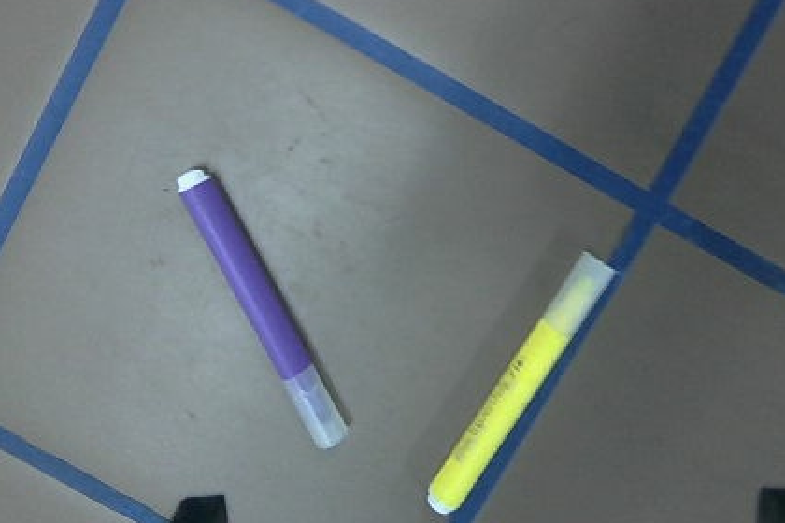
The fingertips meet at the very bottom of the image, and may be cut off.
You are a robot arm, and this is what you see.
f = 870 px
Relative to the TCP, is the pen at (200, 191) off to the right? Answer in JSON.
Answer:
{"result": false}
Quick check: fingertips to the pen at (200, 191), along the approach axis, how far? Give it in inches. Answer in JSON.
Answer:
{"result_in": 8.2}
